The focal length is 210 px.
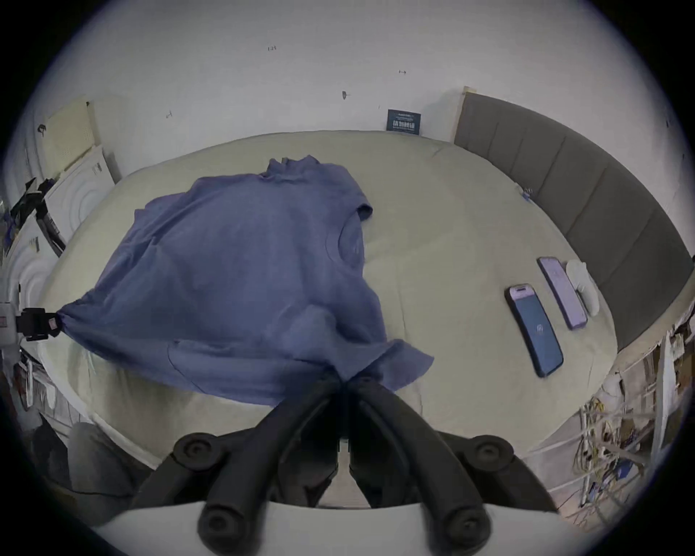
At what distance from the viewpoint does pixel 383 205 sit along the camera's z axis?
0.373 meters

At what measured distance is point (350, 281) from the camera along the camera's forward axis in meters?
0.251

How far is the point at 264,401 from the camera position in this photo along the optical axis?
0.163 m

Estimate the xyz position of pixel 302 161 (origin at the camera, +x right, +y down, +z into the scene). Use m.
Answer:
(-0.103, -0.269, 0.416)

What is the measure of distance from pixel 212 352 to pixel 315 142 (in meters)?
0.767

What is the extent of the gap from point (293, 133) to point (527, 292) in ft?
3.469

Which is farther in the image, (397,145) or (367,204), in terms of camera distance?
(397,145)

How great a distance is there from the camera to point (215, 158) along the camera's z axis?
0.612m

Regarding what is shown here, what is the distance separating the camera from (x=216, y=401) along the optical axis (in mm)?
163

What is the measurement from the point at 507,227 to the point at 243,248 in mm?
517

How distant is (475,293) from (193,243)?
0.458 meters

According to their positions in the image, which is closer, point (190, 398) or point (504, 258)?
point (190, 398)

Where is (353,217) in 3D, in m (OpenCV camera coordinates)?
(0.009, -0.097, 0.317)

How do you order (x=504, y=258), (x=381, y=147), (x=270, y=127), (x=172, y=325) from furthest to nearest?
(x=270, y=127) → (x=381, y=147) → (x=504, y=258) → (x=172, y=325)

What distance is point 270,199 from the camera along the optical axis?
35.7 cm

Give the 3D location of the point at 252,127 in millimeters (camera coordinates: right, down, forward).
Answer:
(-476, -756, 781)

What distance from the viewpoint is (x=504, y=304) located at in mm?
249

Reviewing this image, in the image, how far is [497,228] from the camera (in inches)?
13.69

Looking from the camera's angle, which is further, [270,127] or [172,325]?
[270,127]

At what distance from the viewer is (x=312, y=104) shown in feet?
2.453

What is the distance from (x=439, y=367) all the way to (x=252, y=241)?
309 mm

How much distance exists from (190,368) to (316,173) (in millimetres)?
403

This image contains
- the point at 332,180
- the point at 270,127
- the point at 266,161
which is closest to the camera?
the point at 332,180
